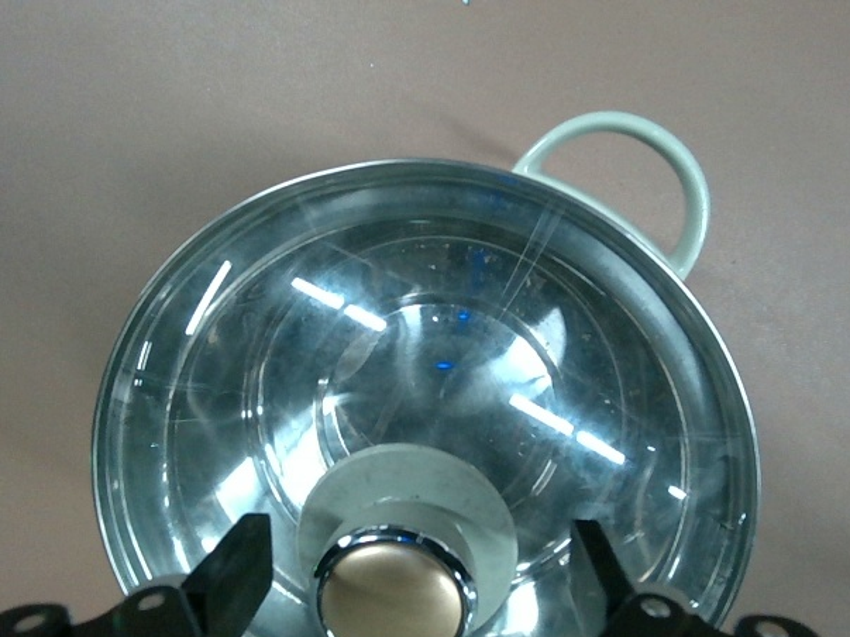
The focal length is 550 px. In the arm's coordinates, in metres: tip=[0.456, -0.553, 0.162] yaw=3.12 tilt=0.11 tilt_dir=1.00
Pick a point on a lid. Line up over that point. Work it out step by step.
Lid: at (448, 309)
Going straight down, the gripper lands at: (421, 550)
Offset right in the picture: about 0.003 m
Offset up in the picture: about 0.060 m
Picture right, in the arm's axes = (cos(yaw), sin(yaw)) = (cos(3.12), sin(3.12)) = (-1.000, 0.022)
Picture up, in the arm's axes = (-sin(yaw), cos(yaw)) = (-0.022, -1.000)
Move = offset right * picture right + offset up * picture up = 0.003 * (-1.000, 0.022) + 0.060 * (-0.022, -1.000) = (-0.004, -0.060) m
Goal = tip + move = (0.456, -0.553) + (-0.004, -0.060) = (0.452, -0.613) m
Length of the move = sqrt((-0.004)^2 + (-0.060)^2) = 0.060 m
Lined up to begin with (within 0.02 m)? 0.060 >= 0.02, so no
